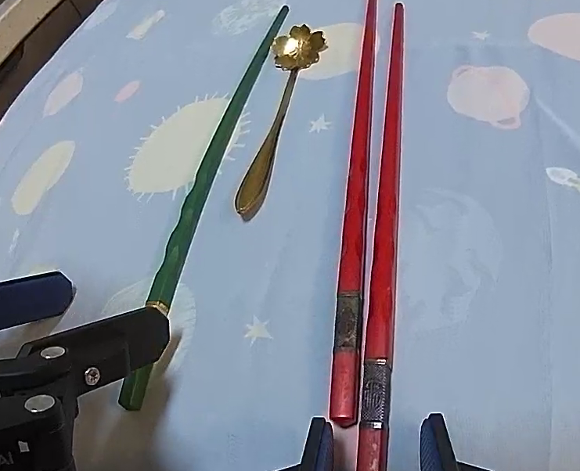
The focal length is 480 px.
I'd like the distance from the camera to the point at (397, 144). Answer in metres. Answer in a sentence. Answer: The camera is separated from the point at (397, 144) by 0.182 m.
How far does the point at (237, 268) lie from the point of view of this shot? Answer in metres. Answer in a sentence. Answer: The point at (237, 268) is at a depth of 0.174 m.
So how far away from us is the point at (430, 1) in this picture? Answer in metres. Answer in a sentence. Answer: The distance between the lens and the point at (430, 1) is 0.239 m.
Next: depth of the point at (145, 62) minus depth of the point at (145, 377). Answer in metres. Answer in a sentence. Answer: Along the optical axis, the point at (145, 62) is offset behind the point at (145, 377) by 0.144 m.
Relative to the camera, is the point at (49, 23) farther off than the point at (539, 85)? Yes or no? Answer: yes
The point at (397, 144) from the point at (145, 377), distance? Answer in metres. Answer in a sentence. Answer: The real-world distance between the point at (397, 144) and the point at (145, 377) is approximately 0.126 m.
